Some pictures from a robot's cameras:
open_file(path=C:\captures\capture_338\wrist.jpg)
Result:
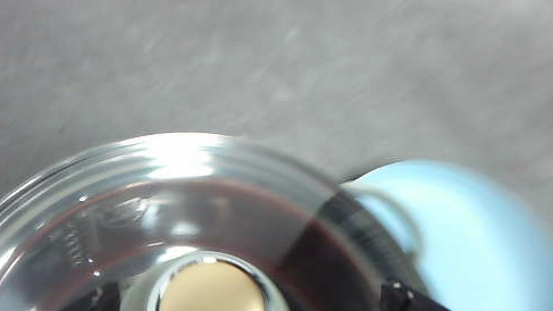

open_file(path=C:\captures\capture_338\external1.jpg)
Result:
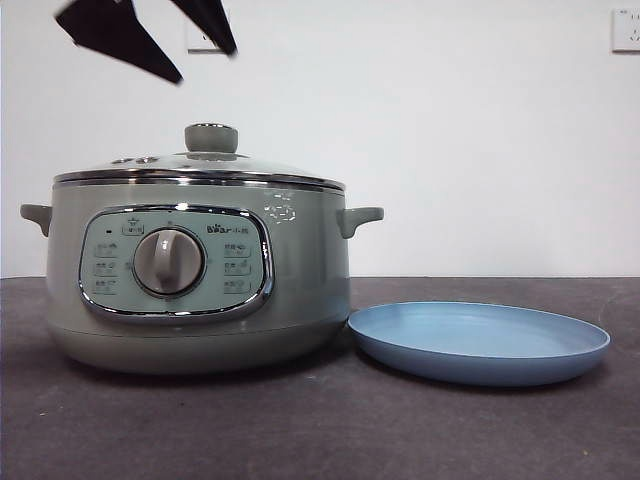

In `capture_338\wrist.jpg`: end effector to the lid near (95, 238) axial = 0.129 metres
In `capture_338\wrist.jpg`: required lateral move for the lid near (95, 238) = left
